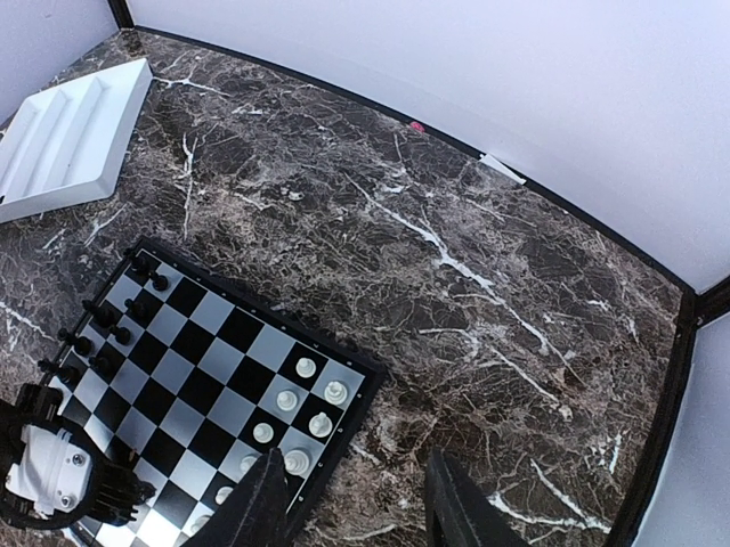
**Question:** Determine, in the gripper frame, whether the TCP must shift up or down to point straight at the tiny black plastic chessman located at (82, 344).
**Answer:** The gripper should go down.

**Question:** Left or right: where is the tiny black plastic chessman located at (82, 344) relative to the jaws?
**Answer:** Left, no doubt.

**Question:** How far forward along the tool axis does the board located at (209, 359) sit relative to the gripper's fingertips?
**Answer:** 18.7 centimeters along the approach axis.

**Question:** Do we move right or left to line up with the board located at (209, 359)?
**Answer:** Hmm, left.

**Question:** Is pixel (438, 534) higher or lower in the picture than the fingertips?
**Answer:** In the picture, pixel (438, 534) appears lower than the fingertips.

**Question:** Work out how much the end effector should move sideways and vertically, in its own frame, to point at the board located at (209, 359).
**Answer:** Shift 12.4 centimeters to the left and 11.2 centimeters down.

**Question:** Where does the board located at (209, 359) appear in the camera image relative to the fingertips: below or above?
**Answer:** The board located at (209, 359) appears above the fingertips in the camera image.

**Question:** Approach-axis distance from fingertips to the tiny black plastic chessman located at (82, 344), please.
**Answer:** 18.2 centimeters along the approach axis.

